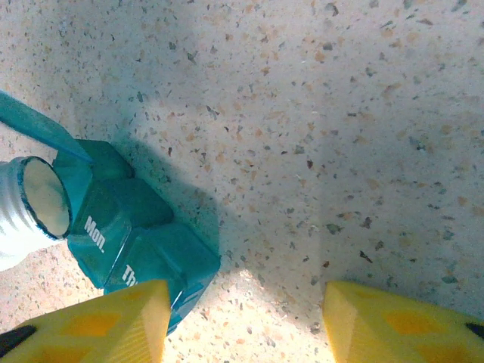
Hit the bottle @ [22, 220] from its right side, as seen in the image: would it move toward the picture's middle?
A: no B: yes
A

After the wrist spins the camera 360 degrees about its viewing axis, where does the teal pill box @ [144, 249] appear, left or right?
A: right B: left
B

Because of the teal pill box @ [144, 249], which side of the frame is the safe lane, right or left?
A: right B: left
A

